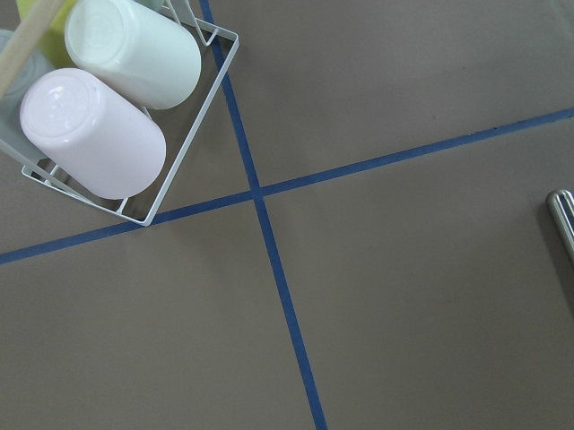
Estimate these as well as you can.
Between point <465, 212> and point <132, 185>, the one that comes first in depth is point <132, 185>.
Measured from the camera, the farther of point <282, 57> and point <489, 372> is point <282, 57>.
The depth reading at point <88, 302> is 389 mm.
